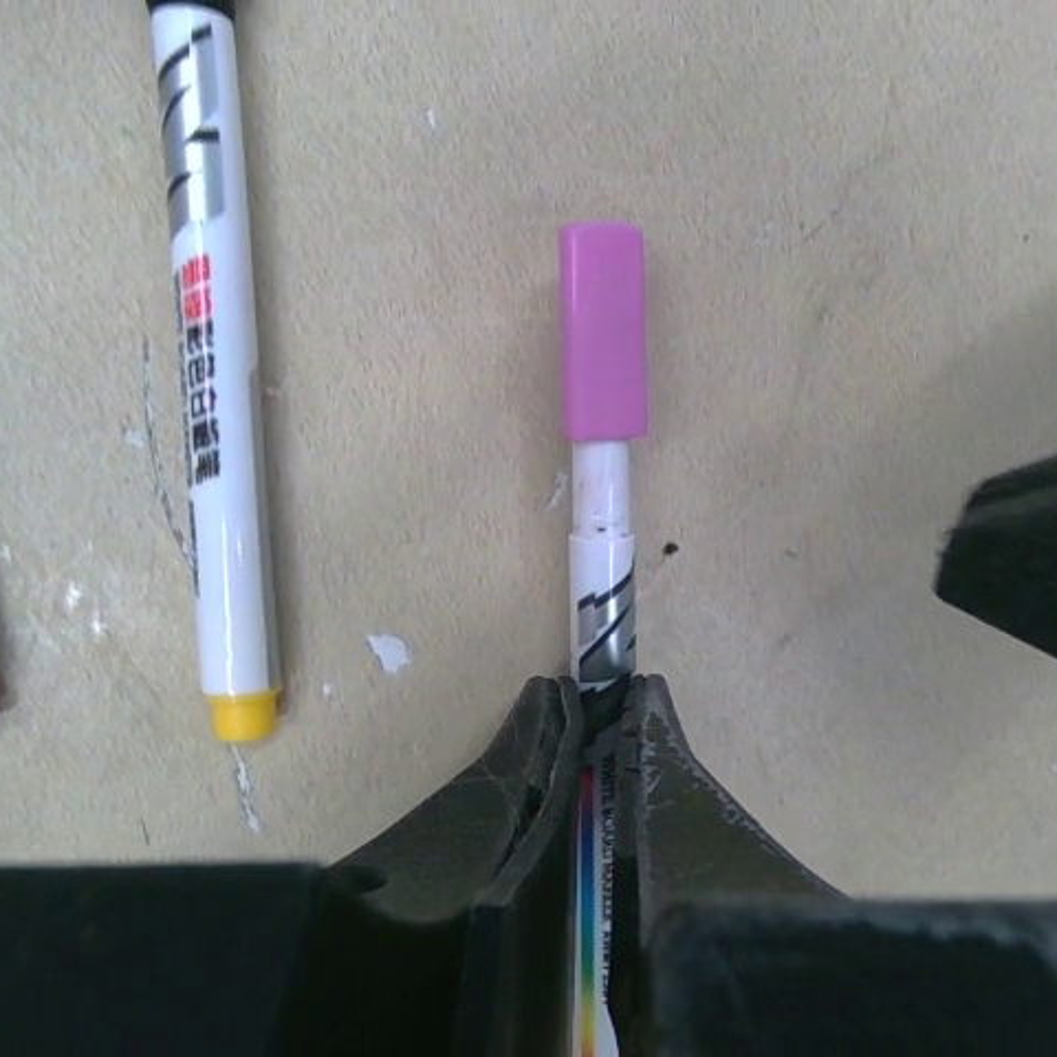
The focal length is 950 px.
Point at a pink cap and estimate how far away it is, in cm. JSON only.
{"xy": [600, 247], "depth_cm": 13.0}
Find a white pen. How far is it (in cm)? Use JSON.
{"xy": [225, 529], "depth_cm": 13.1}
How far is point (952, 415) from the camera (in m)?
0.172
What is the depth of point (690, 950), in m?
0.033
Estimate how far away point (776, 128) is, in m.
0.156
